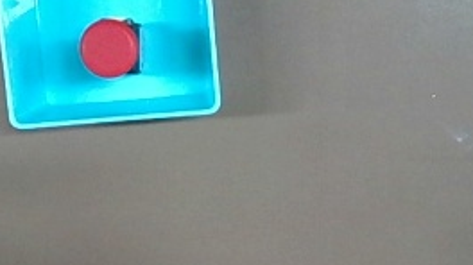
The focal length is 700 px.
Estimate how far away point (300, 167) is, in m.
0.539
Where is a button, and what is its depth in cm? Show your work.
Location: (111, 45)
Endpoints: (79, 48), (140, 48)
Size in the image = 140 − 79 = 61 px
Physical size ≈ 4.0 cm
Distance from the camera = focal length × physical size ÷ size in the image = 700 × 4.0 ÷ 61 = 45.9 cm
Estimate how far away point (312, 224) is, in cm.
54.5
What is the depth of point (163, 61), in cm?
53.3
